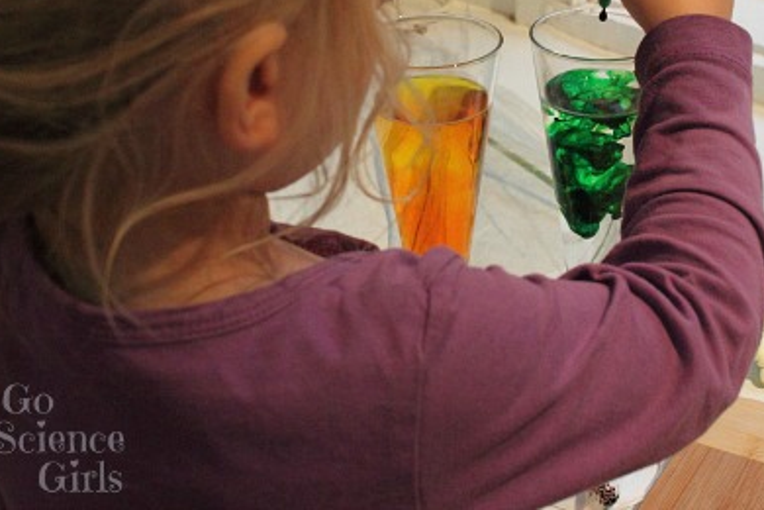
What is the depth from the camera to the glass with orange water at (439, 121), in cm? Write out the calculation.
Edge pixels: (450, 14), (413, 252)
Physical size across the line of sight ≈ 15.2 cm
Size in the image = √((450 − 413)² + (252 − 14)²) = 241 px
Focal length ≈ 1400 px
Depth = focal length × physical size ÷ size in the image = 1400 × 15.2 ÷ 241 = 88.3 cm
